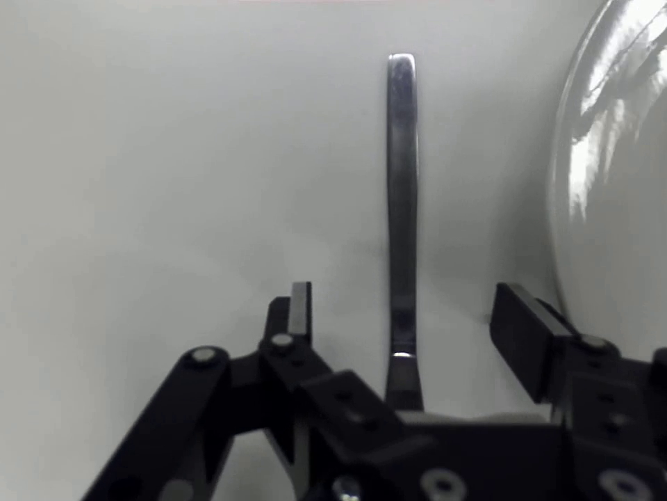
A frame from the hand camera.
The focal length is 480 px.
If I'm looking through this camera, how far away is point (109, 319) in cm? Roughly is fine. Reply in plain English. Answer: Point (109, 319) has a depth from the camera of 18 cm.
distance camera point (70, 96)
Answer in cm. Roughly is fine. Reply in plain English. Answer: Point (70, 96) is at a depth of 19 cm.
what is distance between point (215, 168) and point (109, 319)
Answer in cm. Roughly is fine. Reply in plain English. Answer: The 3D distance between point (215, 168) and point (109, 319) comes to 7 cm.
What is the distance between the camera and point (388, 44) in cm? Roughly is fine. Reply in plain English. Answer: Point (388, 44) lies at roughly 19 cm from the camera.
